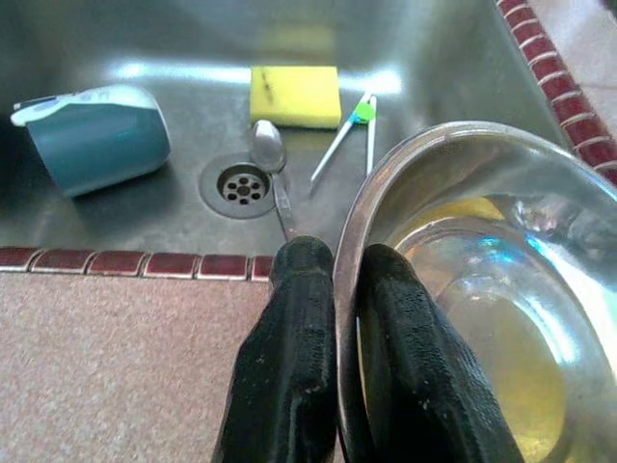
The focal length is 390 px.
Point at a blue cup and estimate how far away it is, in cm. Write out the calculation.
Location: (92, 134)
Edge pixels: (80, 92), (106, 186)
Span in the image = √((106 - 80)² + (186 - 92)²) = 98 px
True span ≈ 7.4 cm
Distance from the camera = focal length · true span / span in the image = 390 · 7.4 / 98 = 29.4 cm
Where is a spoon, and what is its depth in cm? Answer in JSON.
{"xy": [271, 160], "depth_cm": 37.4}
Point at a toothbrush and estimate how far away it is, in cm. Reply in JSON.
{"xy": [341, 141], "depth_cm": 40.4}
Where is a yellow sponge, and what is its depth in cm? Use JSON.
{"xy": [294, 94], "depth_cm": 39.8}
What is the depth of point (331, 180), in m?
0.376
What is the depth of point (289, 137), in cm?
40.0
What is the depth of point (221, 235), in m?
0.339
